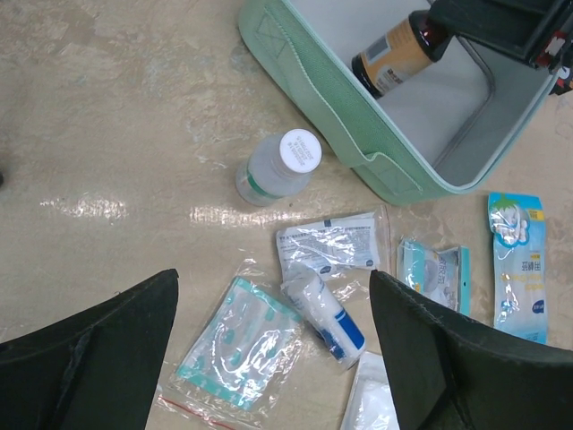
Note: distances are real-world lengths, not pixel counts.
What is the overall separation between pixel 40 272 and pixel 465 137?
0.406m

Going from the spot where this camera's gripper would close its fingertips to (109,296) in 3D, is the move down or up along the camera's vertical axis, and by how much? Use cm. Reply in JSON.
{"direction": "down", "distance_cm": 3.5}

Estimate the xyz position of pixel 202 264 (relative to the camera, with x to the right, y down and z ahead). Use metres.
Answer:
(-0.073, 0.038, 0.286)

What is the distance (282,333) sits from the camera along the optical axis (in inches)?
11.74

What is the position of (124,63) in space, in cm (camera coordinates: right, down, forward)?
(-13.6, -12.6, 28.1)

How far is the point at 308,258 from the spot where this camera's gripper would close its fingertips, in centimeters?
15.9

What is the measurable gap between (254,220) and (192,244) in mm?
56

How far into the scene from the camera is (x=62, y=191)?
0.844ft

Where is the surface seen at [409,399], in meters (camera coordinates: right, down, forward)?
(0.034, 0.052, 0.099)

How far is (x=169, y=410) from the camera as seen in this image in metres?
0.266

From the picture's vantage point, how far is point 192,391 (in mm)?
272

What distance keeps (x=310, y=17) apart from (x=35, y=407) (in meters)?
0.359

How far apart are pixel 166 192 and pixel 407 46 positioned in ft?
0.737

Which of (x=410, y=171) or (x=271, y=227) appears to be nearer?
(x=410, y=171)

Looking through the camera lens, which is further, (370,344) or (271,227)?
(370,344)

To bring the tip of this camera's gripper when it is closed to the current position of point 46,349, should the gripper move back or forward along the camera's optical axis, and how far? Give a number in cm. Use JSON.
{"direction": "back", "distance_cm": 7.9}

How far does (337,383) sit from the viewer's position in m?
0.314

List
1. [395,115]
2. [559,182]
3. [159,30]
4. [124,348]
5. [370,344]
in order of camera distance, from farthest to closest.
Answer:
[559,182], [395,115], [370,344], [159,30], [124,348]

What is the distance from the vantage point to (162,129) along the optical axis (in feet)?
0.938

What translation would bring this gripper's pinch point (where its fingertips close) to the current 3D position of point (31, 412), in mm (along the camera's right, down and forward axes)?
(-39, 11, -85)

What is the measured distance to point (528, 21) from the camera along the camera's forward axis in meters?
0.227

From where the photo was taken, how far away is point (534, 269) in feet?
1.294

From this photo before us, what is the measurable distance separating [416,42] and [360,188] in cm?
13.4

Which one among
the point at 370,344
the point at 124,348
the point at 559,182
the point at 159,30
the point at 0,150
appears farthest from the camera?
the point at 559,182

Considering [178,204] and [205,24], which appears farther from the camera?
[205,24]

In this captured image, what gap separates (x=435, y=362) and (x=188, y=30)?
0.320 metres

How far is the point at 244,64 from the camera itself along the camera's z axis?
31.5 cm
